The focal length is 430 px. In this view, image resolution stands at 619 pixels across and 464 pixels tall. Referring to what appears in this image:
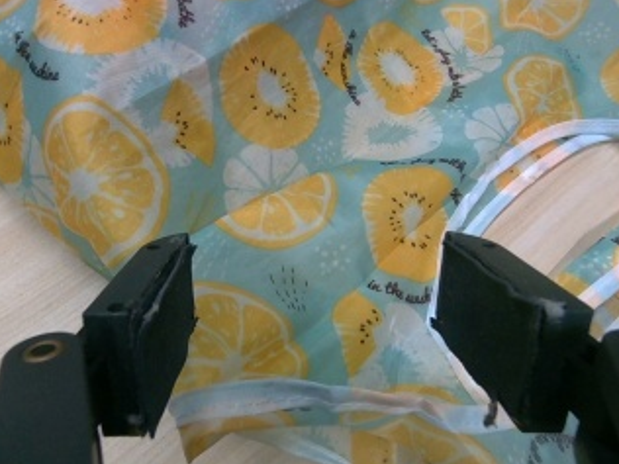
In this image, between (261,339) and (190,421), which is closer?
(190,421)

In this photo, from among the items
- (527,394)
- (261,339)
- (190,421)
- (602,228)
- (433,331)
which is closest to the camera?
(527,394)

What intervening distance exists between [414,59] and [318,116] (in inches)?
2.71

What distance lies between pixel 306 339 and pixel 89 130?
0.335ft

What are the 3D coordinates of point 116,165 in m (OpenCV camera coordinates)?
(-0.066, -0.023, 0.141)

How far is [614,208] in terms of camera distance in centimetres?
21.3

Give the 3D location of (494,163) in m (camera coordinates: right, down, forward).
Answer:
(0.087, -0.032, 0.206)

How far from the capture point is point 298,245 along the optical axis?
5.75 inches

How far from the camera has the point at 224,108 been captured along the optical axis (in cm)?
16.1

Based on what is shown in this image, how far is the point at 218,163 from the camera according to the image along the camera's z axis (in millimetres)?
159

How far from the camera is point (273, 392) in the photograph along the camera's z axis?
115mm

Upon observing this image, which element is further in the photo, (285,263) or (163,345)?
(285,263)

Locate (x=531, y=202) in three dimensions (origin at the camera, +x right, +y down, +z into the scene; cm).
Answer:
(10.5, -1.4, 20.8)

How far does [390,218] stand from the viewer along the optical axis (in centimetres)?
16.3

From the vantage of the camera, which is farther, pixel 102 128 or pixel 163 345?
pixel 102 128

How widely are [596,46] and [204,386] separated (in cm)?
26.2

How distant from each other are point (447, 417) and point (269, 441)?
0.064 meters

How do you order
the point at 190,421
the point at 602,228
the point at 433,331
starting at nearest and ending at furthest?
the point at 190,421, the point at 433,331, the point at 602,228

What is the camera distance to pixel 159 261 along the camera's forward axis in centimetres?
8.4

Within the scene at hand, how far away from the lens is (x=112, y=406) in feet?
0.223

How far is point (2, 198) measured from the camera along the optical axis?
178 mm

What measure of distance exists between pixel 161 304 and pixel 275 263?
0.068 meters
